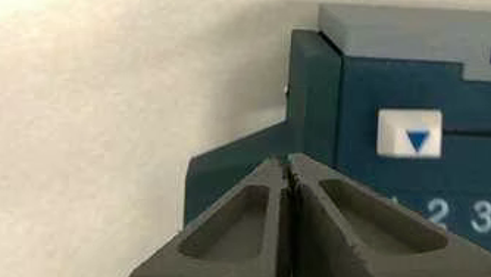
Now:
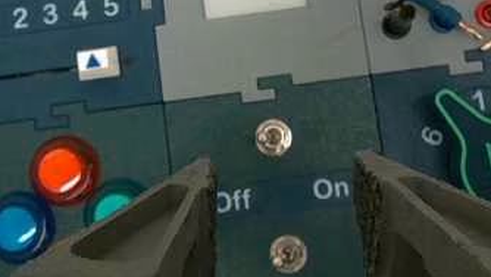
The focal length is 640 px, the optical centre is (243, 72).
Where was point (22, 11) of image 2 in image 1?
[442, 204]
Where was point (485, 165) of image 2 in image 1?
out of view
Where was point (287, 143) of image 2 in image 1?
out of view
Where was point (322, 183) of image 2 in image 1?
out of view
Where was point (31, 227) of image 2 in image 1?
out of view
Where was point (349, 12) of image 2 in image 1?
out of view
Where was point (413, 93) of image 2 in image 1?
out of view
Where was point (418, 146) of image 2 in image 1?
out of view
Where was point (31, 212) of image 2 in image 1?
out of view
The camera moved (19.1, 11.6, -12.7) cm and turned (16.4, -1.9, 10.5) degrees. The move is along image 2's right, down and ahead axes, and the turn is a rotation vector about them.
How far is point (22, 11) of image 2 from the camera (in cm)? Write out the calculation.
Same point in image 1: (442, 204)
Lens distortion: small
With the camera's turn undone = (442, 204) rotated by (-16.4, 1.9, -10.5) degrees = (528, 368)
Disparity in x = 528 - 22 = 506 px
Pixels from centre = 528 - 243 = 285 px
Depth = (focal length * move right - pixels from centre * move ahead) / disparity = (640 * 19.1 - 285 * (-12.7)) / 506 = (12224 - (-3619.5)) / 506 = 15843.5 / 506 = 31.3 cm
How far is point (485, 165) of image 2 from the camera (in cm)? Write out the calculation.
Same point in image 1: out of view, so can't triangulate
Depth by eye ≈ 27.9 cm
